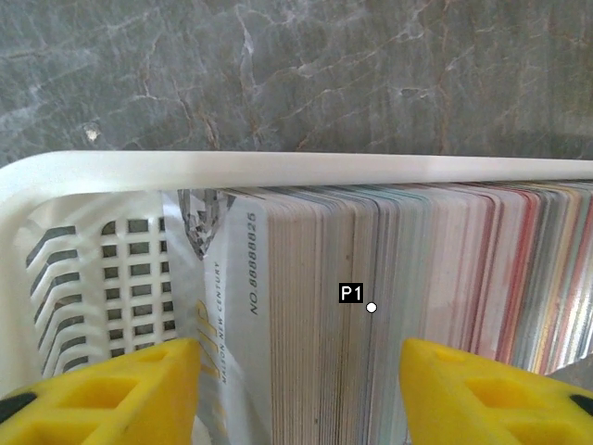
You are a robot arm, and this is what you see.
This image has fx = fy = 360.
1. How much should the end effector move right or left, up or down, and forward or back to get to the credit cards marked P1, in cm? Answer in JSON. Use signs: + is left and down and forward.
{"left_cm": -1.8, "down_cm": -1.1, "forward_cm": 0.6}
